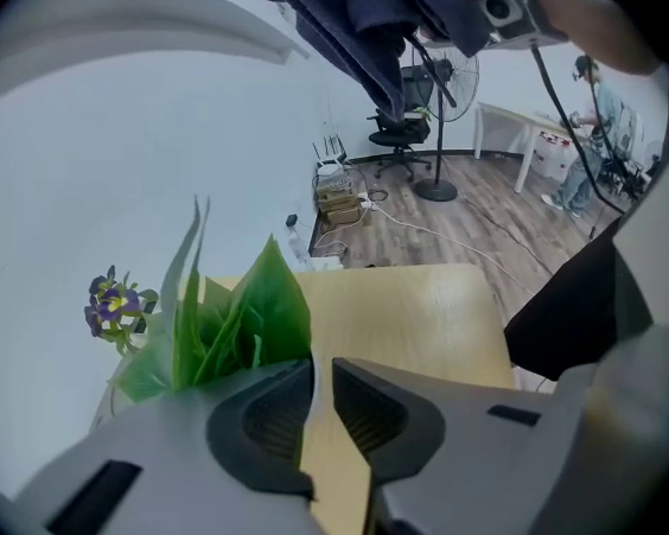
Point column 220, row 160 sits 0.5 m from the camera.
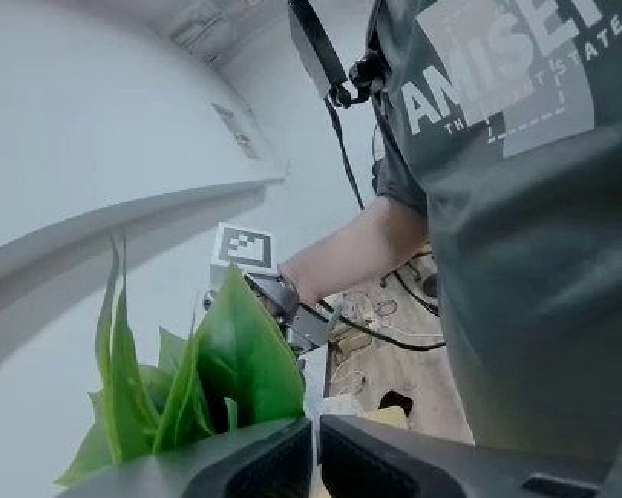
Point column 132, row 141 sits 0.7 m from the camera.
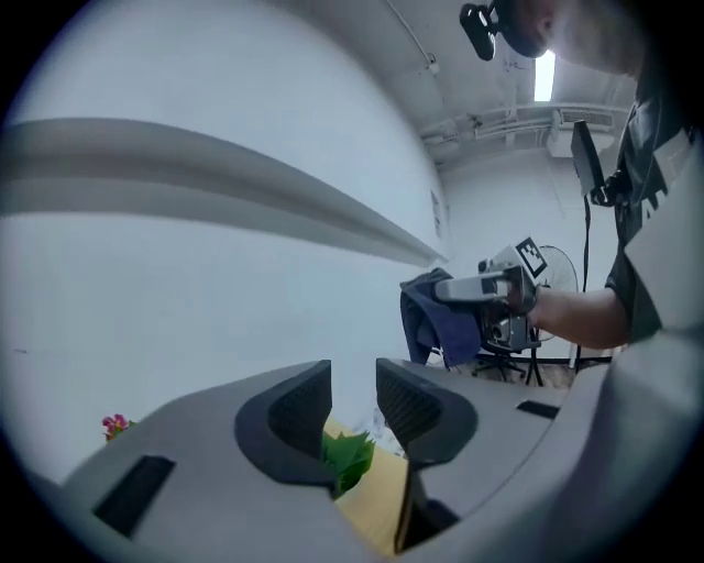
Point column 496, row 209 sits 1.8 m from the camera.
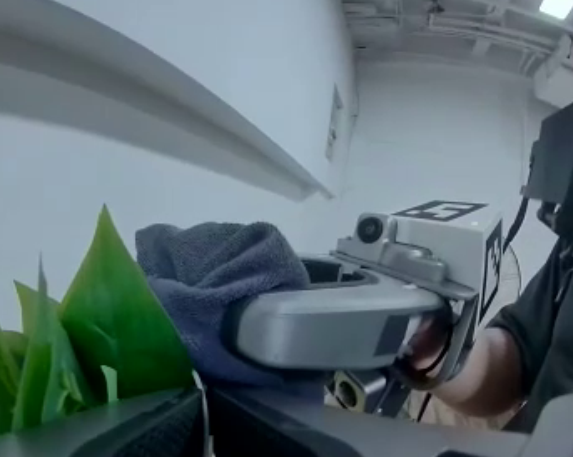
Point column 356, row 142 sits 2.7 m from the camera.
